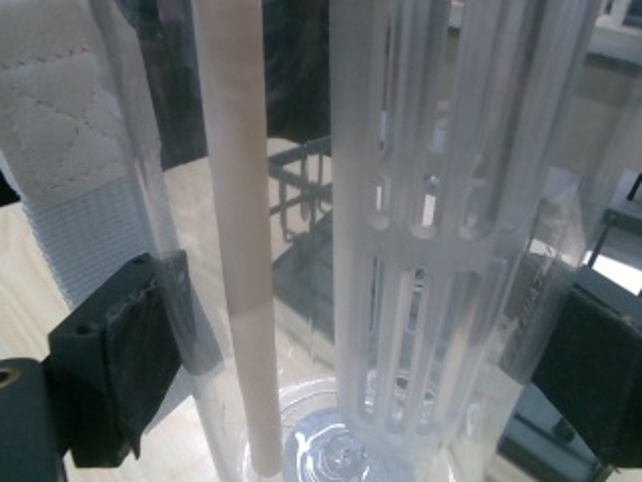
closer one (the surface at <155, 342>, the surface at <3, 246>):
The surface at <155, 342>
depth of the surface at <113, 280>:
8 cm
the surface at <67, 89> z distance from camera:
8 cm
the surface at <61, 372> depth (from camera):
6 cm
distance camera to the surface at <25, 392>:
6 cm
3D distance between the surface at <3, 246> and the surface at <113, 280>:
37 cm
